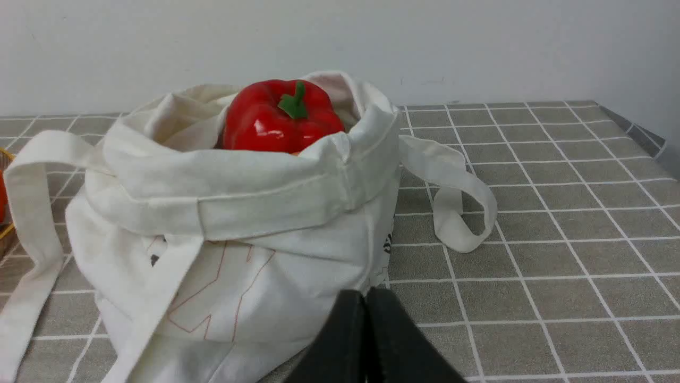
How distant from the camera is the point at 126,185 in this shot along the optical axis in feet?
0.787

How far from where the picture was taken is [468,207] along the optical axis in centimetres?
41.5

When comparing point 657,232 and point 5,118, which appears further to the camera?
point 5,118

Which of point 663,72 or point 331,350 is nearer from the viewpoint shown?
point 331,350

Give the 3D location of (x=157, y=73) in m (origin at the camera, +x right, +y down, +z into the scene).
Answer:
(-0.210, -0.138, 0.528)

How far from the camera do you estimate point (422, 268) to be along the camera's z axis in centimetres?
35.7

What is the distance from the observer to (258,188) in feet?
0.757

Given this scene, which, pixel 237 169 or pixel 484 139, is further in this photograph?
pixel 484 139

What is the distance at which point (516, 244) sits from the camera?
374mm

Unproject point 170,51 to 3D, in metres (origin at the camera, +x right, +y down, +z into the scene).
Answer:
(-0.190, -0.157, 0.512)

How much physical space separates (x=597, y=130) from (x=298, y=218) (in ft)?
1.310

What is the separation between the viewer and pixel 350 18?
49.0 cm

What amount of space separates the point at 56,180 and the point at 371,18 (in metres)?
0.342

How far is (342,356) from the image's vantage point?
0.274ft

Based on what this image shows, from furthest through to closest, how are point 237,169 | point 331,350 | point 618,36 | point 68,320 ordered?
point 618,36 > point 68,320 > point 237,169 > point 331,350

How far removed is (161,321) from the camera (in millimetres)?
243

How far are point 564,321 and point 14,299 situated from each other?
1.212 ft

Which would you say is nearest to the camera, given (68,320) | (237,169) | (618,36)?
(237,169)

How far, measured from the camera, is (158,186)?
9.10 inches

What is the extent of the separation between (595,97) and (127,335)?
0.528 m

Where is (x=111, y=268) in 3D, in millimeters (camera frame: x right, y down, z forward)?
(-134, 38, 273)

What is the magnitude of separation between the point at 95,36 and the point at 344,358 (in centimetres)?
53.1

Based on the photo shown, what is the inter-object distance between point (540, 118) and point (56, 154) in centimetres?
46.6
